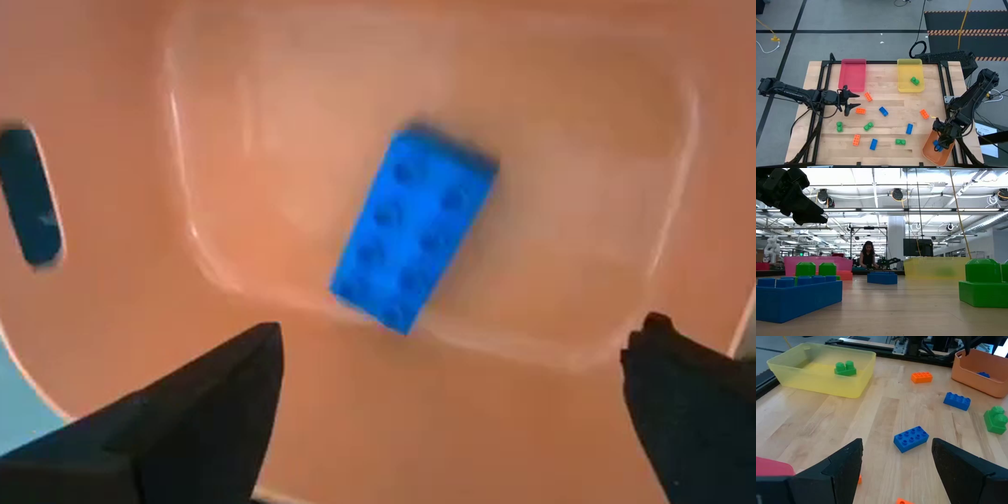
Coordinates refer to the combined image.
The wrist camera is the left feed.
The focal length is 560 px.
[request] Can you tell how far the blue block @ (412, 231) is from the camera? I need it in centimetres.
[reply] 16.3 cm
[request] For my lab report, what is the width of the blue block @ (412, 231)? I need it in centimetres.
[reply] 3.1 cm
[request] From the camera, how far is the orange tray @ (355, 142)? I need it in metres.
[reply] 0.178 m
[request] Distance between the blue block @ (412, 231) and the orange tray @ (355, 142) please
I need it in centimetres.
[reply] 3.7 cm
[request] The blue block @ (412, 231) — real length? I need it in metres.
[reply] 0.062 m
